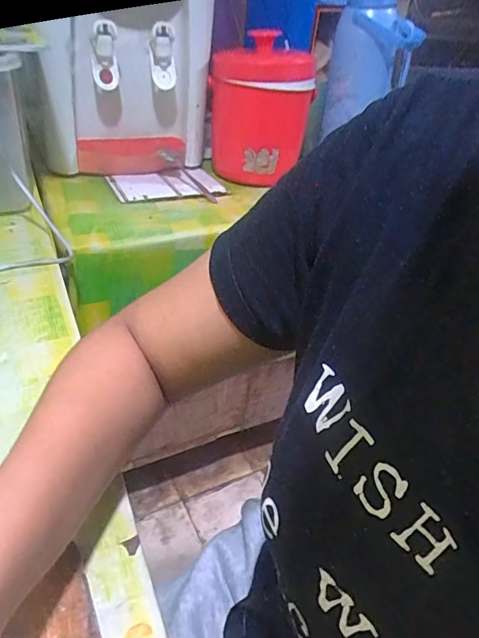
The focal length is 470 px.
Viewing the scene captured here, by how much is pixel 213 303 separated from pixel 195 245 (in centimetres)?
46.6

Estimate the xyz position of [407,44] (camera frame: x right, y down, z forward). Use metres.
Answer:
(0.344, -0.563, 0.963)

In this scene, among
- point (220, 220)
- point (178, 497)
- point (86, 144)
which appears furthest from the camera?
point (178, 497)

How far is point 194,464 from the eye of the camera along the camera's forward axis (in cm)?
121.6

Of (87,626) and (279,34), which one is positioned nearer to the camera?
(87,626)

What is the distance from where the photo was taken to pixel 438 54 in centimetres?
25.9

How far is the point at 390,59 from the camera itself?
97.3 cm

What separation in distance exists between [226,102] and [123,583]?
2.727ft

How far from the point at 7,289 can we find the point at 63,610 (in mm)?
377

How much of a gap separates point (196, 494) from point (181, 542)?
0.123 m

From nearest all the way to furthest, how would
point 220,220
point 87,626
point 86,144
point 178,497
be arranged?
point 87,626 < point 220,220 < point 86,144 < point 178,497

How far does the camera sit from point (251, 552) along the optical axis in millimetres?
463

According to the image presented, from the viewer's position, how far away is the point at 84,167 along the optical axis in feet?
2.979

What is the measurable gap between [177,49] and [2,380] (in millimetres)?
702

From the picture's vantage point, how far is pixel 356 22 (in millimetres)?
949

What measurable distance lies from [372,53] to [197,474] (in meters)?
1.052

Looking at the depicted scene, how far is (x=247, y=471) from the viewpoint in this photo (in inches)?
49.34

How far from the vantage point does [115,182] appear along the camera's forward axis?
34.66 inches

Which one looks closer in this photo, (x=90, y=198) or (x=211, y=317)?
(x=211, y=317)

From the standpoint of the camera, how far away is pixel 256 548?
18.16 inches

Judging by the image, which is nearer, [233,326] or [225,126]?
[233,326]

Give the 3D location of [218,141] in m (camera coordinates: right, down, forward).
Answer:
(-0.043, -0.361, 0.961)

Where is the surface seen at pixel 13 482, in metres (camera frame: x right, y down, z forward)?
(-0.111, 0.081, 0.234)
